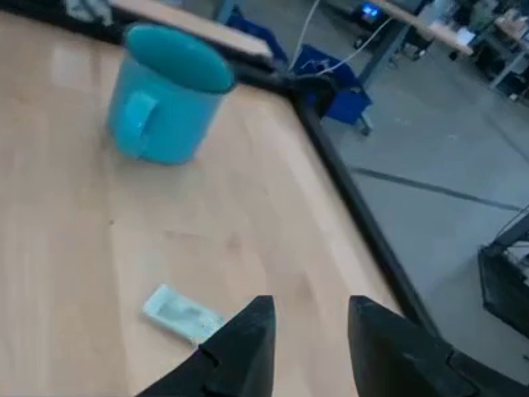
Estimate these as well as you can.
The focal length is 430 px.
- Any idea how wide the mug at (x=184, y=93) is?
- 3.6 in, roughly.
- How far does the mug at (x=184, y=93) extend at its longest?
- Around 5.3 in, longest side.
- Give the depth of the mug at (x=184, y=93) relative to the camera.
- Roughly 14.6 in.
